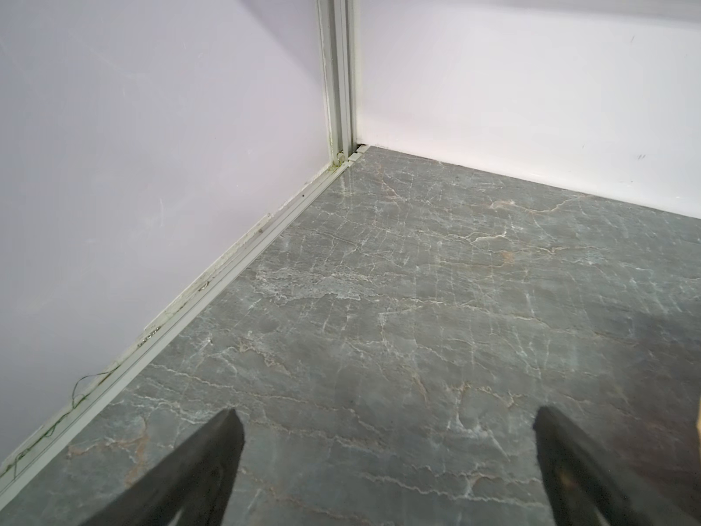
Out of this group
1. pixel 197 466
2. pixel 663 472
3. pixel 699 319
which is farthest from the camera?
pixel 699 319

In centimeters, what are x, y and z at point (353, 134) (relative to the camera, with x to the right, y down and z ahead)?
(0.8, -19.5, 47.8)

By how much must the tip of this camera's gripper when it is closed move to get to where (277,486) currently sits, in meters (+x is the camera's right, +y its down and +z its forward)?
(-0.048, 0.063, 0.072)

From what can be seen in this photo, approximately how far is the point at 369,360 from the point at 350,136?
0.37m

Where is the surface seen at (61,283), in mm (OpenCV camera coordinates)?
(-201, 13, 231)

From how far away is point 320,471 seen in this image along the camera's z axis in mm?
169

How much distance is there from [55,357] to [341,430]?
0.710ft

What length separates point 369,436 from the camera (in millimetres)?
178

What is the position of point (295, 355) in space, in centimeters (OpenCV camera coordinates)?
(-3.8, 6.2, 21.9)

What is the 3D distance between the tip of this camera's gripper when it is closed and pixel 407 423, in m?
0.10

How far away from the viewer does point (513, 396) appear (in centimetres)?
18.6

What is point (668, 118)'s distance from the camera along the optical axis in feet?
0.96

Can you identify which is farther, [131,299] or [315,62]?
[315,62]

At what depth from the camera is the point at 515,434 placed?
171 mm

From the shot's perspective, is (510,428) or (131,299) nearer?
(510,428)

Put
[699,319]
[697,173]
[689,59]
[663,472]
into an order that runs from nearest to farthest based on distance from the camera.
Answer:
[663,472] → [699,319] → [689,59] → [697,173]

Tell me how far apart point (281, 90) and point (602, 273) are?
388mm

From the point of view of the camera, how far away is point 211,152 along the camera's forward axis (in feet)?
0.99

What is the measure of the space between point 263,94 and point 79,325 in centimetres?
25.9

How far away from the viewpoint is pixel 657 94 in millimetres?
286

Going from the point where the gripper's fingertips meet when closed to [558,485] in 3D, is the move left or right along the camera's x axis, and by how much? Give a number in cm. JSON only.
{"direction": "right", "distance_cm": 4.9}

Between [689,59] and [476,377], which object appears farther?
[689,59]

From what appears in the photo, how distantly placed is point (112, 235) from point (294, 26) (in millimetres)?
283

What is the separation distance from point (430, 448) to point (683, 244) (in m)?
0.34

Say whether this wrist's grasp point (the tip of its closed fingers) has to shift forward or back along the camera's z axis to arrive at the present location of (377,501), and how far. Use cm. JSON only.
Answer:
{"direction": "forward", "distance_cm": 6.2}

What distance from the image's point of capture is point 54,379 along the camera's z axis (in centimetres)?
24.1

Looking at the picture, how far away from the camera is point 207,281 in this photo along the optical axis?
32.9 centimetres
